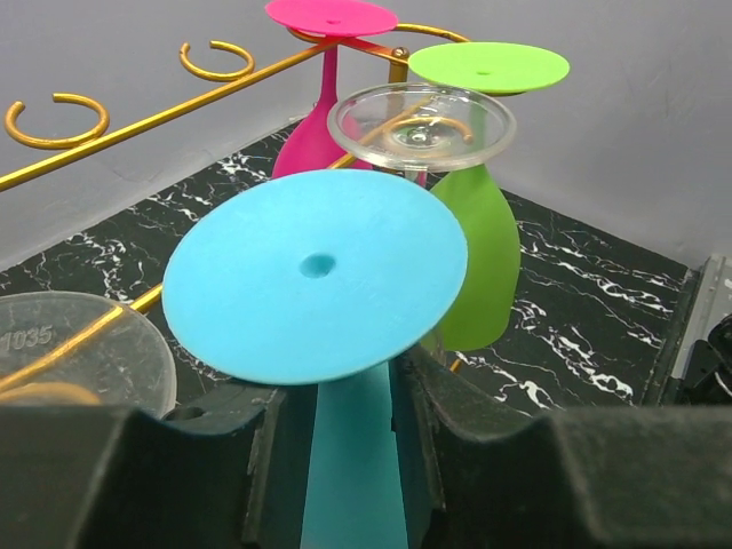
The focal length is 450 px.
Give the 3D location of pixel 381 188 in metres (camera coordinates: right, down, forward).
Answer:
(0.007, -0.025, 0.128)

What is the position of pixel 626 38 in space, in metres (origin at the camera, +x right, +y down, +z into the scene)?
(0.339, -0.302, 0.558)

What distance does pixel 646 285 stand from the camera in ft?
1.965

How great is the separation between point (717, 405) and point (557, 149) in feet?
1.366

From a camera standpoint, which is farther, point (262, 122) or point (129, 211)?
point (262, 122)

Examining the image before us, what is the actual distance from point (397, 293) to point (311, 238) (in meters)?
0.029

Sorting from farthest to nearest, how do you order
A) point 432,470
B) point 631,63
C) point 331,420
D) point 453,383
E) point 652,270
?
1. point 652,270
2. point 631,63
3. point 331,420
4. point 453,383
5. point 432,470

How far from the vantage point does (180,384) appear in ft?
1.516

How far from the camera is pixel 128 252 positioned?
597 mm

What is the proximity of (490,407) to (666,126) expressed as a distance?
667 mm

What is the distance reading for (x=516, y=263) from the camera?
273 millimetres

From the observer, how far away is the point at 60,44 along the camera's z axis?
1.744 ft

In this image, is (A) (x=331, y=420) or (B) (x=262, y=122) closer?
(A) (x=331, y=420)

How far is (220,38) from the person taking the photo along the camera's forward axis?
695 mm

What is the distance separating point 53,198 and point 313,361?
2.139 ft

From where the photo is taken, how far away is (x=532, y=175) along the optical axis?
2.426ft

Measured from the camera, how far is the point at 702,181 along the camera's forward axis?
588mm
